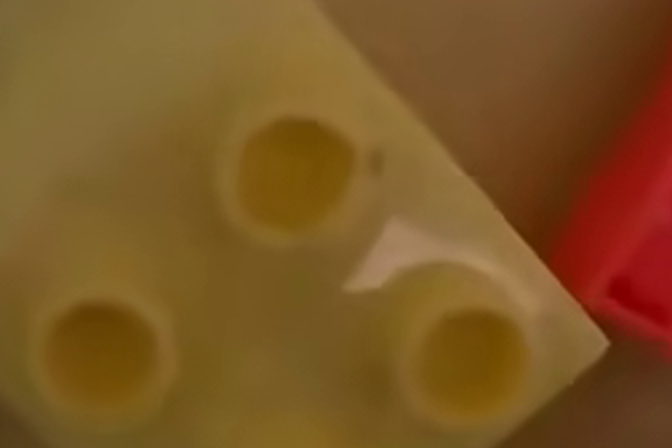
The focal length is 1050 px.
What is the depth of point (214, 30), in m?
0.072
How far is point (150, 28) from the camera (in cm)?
7.2
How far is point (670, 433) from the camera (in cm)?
9.1
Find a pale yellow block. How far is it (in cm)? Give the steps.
Position in the image: (129, 172)
Opposite edges: (19, 409), (377, 78)
Size in the image = √((377 − 19)² + (409 − 78)²) = 488 px
Physical size ≈ 3.3 cm
Depth = focal length × physical size ÷ size in the image = 1050 × 3.3 ÷ 488 = 7.1 cm
